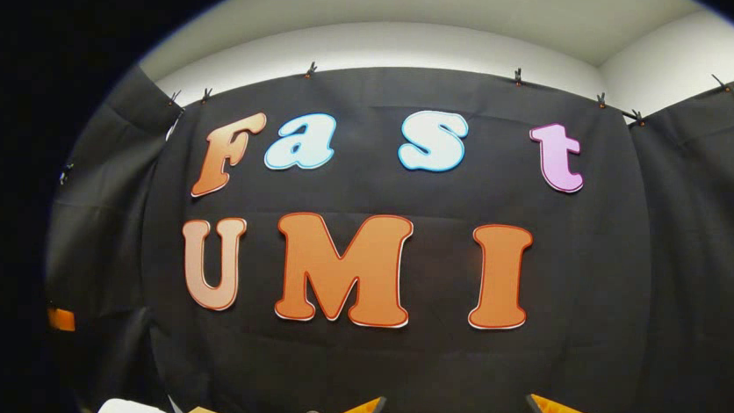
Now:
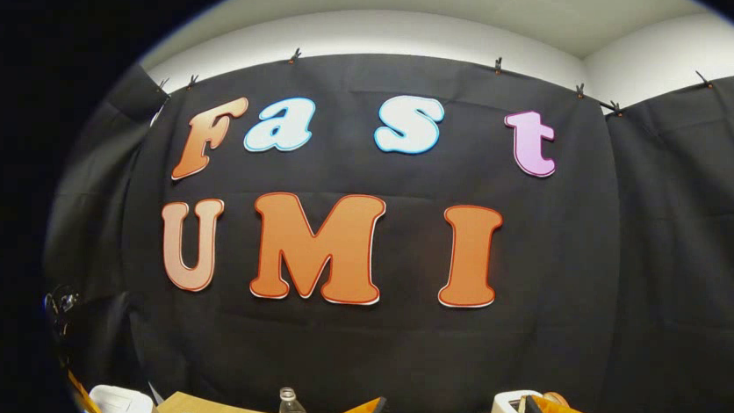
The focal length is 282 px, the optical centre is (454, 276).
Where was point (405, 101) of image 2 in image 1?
[427, 116]
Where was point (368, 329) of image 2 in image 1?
[396, 352]
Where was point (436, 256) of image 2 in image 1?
[466, 277]
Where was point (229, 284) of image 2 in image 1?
[253, 304]
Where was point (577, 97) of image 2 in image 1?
[599, 107]
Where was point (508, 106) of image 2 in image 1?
[532, 120]
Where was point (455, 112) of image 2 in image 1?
[479, 126]
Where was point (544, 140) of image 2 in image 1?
[570, 153]
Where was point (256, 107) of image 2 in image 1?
[275, 123]
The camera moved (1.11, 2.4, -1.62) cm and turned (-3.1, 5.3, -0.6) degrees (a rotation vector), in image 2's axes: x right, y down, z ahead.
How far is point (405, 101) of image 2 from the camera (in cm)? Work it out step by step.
In image 1: (427, 116)
Lens distortion: too large to triangulate
Depth ~ 68.9 cm
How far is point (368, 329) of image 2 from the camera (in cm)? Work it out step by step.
In image 1: (396, 352)
Lens distortion: too large to triangulate
Depth ~ 71.1 cm
